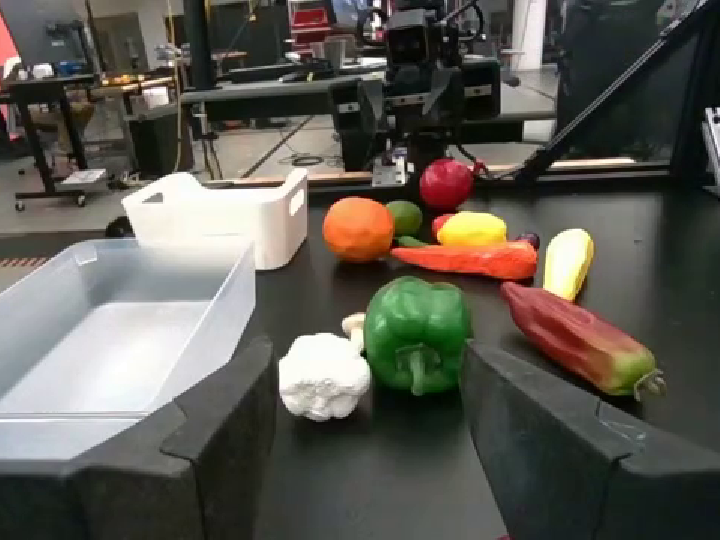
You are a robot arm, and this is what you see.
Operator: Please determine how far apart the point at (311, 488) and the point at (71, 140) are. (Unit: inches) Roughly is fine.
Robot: 209 inches.
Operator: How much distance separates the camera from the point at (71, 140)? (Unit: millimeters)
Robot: 4555 millimeters.
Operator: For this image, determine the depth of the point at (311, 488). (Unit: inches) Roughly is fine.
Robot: 11 inches.
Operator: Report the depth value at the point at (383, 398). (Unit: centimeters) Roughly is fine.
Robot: 34 centimeters.
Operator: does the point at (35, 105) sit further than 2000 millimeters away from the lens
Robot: Yes.
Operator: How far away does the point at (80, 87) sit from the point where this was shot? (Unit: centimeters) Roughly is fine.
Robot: 411 centimeters.
